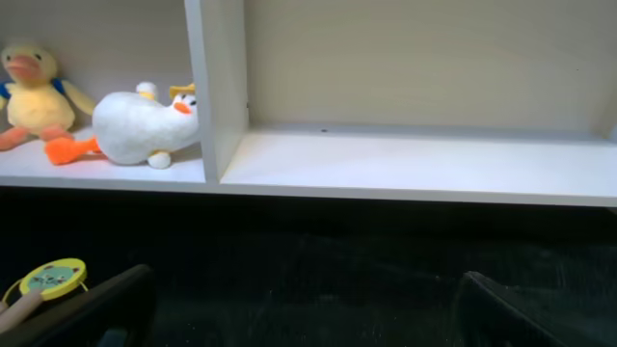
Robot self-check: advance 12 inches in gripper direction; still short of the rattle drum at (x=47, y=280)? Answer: no
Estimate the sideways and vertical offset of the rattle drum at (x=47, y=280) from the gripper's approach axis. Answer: Move the gripper 9.5 inches left and 5.8 inches down.
